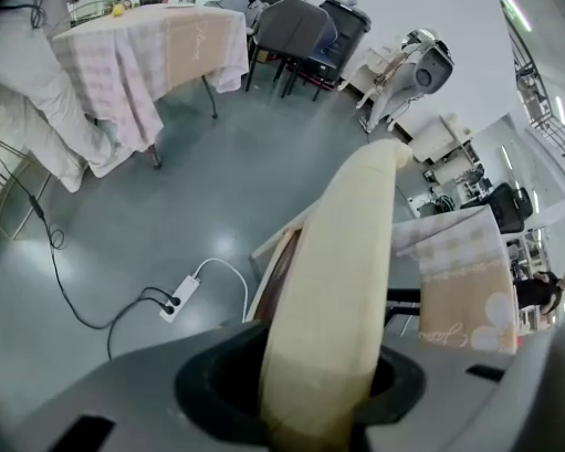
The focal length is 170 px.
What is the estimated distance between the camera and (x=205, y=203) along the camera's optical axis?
760 mm

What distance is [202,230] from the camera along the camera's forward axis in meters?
0.712

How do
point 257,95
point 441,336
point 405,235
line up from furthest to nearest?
point 257,95 > point 405,235 > point 441,336

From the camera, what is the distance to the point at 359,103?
190.4 cm

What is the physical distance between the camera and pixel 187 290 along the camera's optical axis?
22.93 inches

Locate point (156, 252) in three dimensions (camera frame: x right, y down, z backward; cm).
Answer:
(-52.7, 10.1, -61.3)

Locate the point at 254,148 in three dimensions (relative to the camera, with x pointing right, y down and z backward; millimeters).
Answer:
(-174, -476, -988)

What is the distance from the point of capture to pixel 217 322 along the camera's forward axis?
0.589m

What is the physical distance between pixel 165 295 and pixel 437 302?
0.901 m

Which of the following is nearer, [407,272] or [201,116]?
[201,116]

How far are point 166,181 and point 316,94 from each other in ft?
5.254

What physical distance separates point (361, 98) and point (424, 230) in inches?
110.99

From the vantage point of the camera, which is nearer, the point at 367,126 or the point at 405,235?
the point at 405,235

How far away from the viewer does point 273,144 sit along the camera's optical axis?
1.057m

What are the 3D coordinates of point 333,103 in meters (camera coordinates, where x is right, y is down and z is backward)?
(0.556, -1.448, -1.669)

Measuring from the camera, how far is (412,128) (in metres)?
2.111

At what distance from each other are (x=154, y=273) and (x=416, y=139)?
11.043 ft

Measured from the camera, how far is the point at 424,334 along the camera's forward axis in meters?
0.277

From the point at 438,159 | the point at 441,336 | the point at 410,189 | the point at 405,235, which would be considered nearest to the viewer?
the point at 441,336

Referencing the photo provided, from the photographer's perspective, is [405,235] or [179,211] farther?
[179,211]

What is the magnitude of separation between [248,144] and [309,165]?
0.415 meters

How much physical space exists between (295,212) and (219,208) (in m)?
0.394

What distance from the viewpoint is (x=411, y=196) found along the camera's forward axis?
60.93 inches
